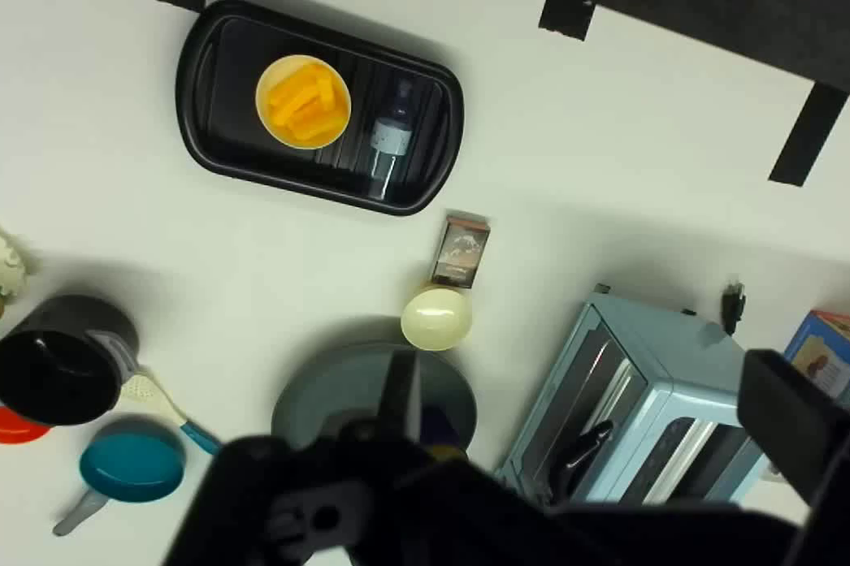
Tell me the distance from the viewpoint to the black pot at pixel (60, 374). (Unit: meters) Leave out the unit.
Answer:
0.64
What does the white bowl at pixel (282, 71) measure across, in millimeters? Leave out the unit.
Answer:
85
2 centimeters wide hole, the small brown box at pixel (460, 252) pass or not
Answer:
no
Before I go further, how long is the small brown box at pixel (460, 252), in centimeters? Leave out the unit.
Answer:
9
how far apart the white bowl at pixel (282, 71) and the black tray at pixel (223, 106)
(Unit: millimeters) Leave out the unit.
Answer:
68
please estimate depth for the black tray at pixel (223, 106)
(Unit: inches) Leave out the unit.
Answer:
22
